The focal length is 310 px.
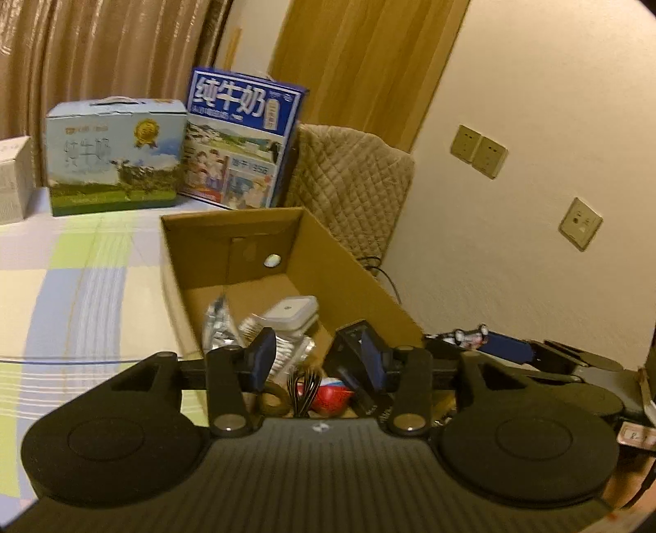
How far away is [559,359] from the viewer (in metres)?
0.172

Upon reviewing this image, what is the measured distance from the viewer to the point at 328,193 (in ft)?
2.509

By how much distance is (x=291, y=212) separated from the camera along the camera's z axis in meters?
0.430

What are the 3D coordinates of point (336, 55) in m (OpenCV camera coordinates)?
(0.037, -0.477, 0.594)

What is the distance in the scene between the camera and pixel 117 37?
0.827 m

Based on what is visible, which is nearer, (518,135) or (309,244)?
(309,244)

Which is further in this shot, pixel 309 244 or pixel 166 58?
pixel 166 58

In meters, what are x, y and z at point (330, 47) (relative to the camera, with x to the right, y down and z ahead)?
(0.023, -0.487, 0.576)

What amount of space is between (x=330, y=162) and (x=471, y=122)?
403mm

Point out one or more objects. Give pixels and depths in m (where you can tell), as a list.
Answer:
- table (74, 287): 0.335 m
- taller dark-blue milk carton (242, 140): 0.532 m
- crinkled silver foil packet (217, 326): 0.304 m
- black bundled cable (306, 388)
- clear lid (292, 313)

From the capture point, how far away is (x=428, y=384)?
7.5 cm

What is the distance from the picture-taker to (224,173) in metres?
0.573

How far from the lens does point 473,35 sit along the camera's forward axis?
2.009 ft

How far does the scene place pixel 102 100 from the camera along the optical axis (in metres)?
0.406

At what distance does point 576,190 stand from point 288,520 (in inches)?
28.97

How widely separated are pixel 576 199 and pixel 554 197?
57 mm

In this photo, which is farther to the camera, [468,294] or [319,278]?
[468,294]

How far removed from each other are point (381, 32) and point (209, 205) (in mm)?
588
